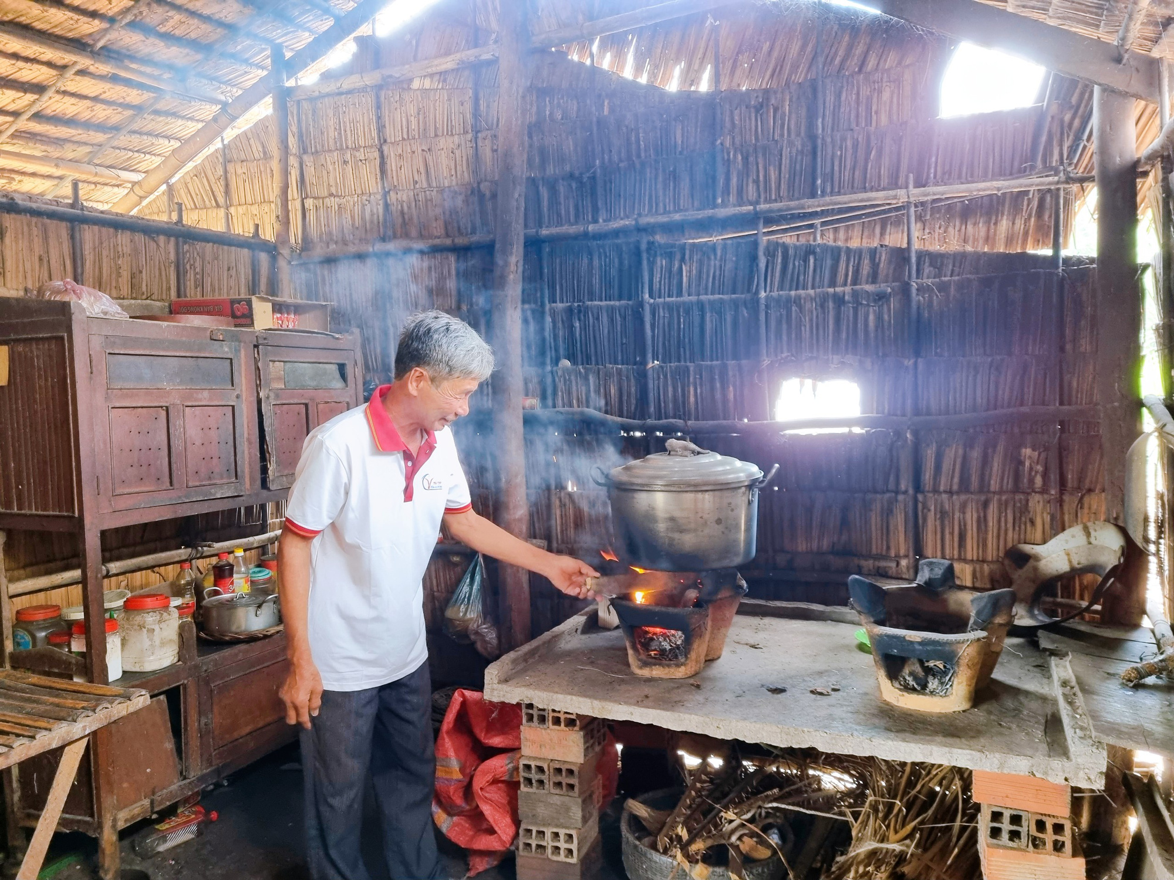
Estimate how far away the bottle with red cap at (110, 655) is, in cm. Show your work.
Opposite edges: (108, 617), (108, 680)
Physical size ≈ 31.6 cm
Apparent size = 680 - 617 = 63 px
Focal length ≈ 780 px
Distance from the camera = focal length * physical size / apparent size = 780 * 31.6 / 63 = 391.2 cm
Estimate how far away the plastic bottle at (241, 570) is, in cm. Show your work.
Opposite edges: (240, 547), (242, 592)
Physical size ≈ 30.6 cm
Apparent size = sqrt((242 - 240)^2 + (592 - 547)^2) = 45 px
Distance from the camera = focal length * physical size / apparent size = 780 * 30.6 / 45 = 530.4 cm
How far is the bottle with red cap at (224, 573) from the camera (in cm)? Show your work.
Opposite edges: (223, 552), (223, 594)
Physical size ≈ 26.4 cm
Apparent size = 594 - 552 = 42 px
Distance from the camera = focal length * physical size / apparent size = 780 * 26.4 / 42 = 490.3 cm
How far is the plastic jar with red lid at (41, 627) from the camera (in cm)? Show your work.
Opposite edges: (12, 627), (67, 627)
Physical size ≈ 28.6 cm
Apparent size = 67 - 12 = 55 px
Distance from the camera = focal length * physical size / apparent size = 780 * 28.6 / 55 = 405.6 cm
